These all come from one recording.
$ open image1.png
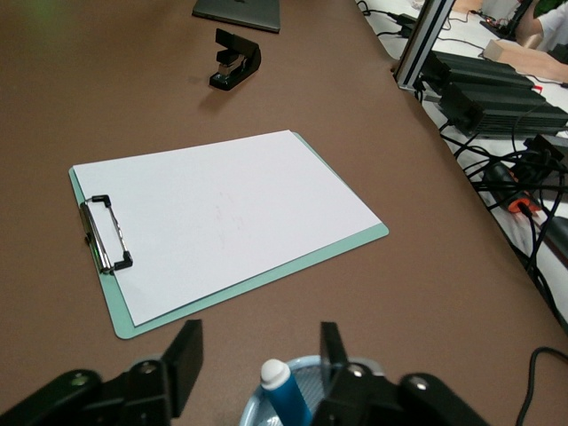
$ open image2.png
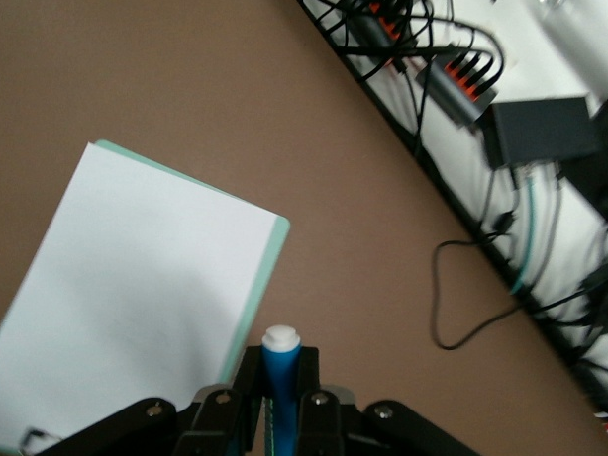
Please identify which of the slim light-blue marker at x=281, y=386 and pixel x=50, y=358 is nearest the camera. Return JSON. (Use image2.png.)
{"answer": "slim light-blue marker at x=281, y=386"}
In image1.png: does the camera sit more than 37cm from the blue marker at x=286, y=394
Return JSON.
{"answer": false}
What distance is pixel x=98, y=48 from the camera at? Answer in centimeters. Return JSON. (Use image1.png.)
{"answer_cm": 59}
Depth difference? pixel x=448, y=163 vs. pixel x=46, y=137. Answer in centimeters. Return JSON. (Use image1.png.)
{"answer_cm": 16}
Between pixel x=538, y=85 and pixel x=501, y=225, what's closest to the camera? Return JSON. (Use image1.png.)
{"answer": "pixel x=501, y=225"}
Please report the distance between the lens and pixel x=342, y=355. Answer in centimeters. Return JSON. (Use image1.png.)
{"answer_cm": 13}
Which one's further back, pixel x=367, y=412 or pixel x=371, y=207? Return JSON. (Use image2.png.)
{"answer": "pixel x=371, y=207"}
